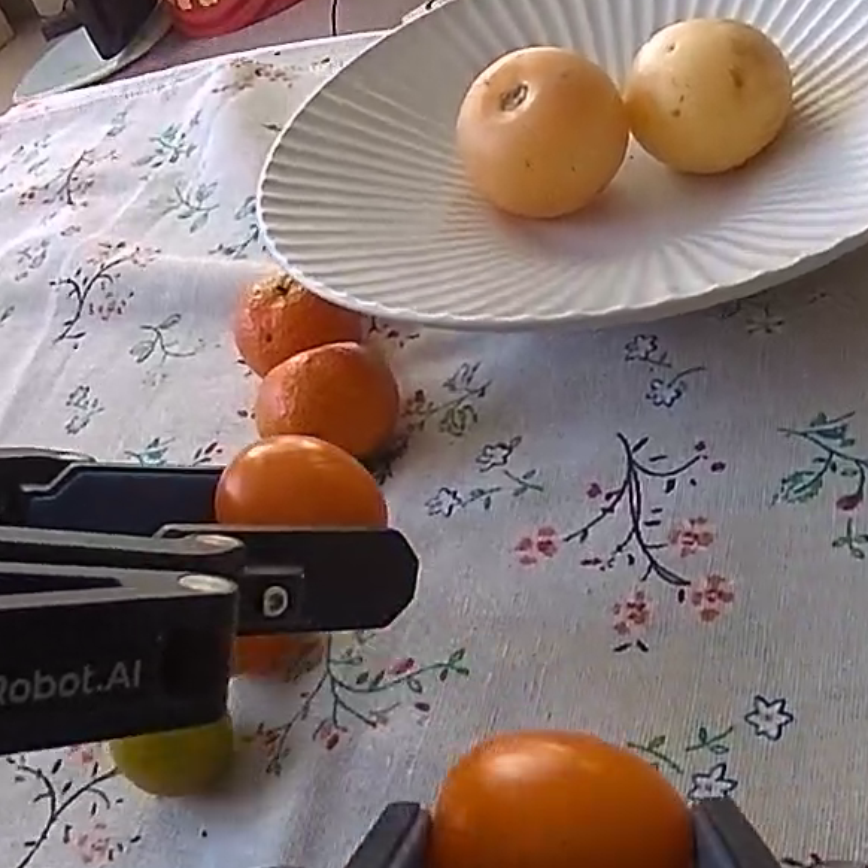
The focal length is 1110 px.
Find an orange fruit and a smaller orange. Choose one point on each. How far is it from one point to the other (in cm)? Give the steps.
Orange fruit: pixel (339, 391), depth ~ 27.5 cm
Smaller orange: pixel (281, 330), depth ~ 30.2 cm
Gap in the image plane ~ 3.2 cm
Depth gap = 30.2 - 27.5 = 2.7 cm
Distance = sqrt(gap in the image plane**2 + depth gap**2) = sqrt(3.2**2 + 2.7**2) = 4.2 cm
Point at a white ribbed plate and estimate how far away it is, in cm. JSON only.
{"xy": [372, 209], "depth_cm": 30.9}
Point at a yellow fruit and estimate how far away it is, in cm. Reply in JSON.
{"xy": [712, 81], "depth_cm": 28.5}
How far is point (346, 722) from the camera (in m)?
0.239
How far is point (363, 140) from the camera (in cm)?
32.9
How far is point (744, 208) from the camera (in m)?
0.292
